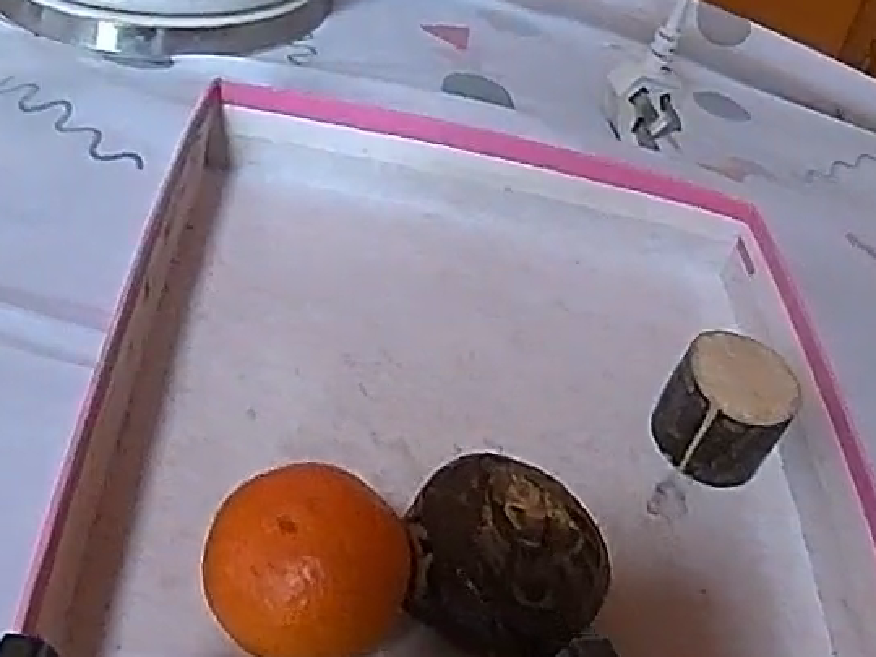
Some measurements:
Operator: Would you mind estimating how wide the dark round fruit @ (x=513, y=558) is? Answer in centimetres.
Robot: 4.5 centimetres
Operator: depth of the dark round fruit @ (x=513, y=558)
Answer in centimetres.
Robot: 19.4 centimetres
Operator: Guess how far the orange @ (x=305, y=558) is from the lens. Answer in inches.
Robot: 6.9 inches
